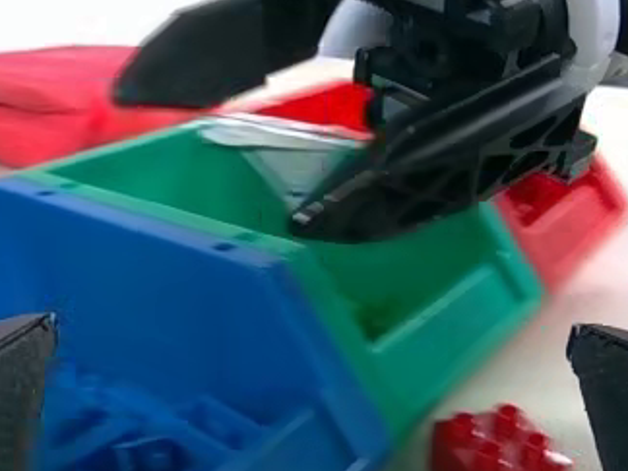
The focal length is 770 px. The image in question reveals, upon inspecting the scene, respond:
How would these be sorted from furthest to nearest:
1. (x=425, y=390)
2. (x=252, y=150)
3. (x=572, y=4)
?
1. (x=252, y=150)
2. (x=425, y=390)
3. (x=572, y=4)

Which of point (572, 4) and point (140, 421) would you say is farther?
point (140, 421)

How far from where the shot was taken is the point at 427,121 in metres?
0.174

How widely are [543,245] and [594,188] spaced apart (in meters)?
0.073

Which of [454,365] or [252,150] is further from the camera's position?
[252,150]

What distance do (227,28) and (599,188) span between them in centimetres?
23.3

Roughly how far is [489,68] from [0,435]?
157 millimetres

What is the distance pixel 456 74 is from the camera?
206mm

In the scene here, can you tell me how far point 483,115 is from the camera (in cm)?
18.1

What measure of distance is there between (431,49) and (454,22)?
18 millimetres

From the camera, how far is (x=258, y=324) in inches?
8.46

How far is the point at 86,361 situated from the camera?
0.906ft

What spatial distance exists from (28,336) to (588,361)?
0.071 metres

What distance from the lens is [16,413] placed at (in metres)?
0.081

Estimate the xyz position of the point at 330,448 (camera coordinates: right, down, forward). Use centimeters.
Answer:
(0.4, 5.8, 20.2)

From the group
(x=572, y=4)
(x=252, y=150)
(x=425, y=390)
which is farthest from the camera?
(x=252, y=150)

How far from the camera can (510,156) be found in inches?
7.59

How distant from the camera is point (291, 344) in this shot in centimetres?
21.0

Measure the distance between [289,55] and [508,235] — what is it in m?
0.128

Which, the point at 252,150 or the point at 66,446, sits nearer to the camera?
the point at 66,446

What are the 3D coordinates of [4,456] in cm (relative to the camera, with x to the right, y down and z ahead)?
(-3.3, 2.3, 7.7)

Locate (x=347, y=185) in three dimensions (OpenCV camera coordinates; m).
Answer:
(0.007, -0.011, 0.168)

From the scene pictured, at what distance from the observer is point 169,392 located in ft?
0.823
